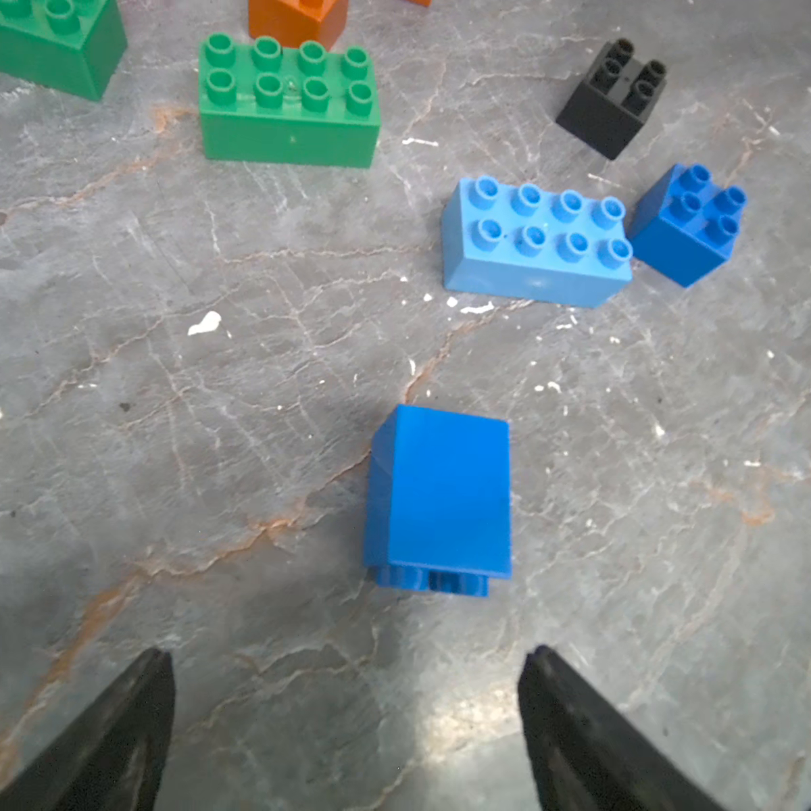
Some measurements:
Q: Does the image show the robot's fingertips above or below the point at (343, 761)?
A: Above
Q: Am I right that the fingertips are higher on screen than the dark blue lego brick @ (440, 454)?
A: No
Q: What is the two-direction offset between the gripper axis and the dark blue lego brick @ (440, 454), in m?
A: Right by 0.025 metres and up by 0.026 metres
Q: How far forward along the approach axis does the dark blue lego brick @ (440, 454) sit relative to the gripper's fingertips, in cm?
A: Roughly 3.7 centimetres
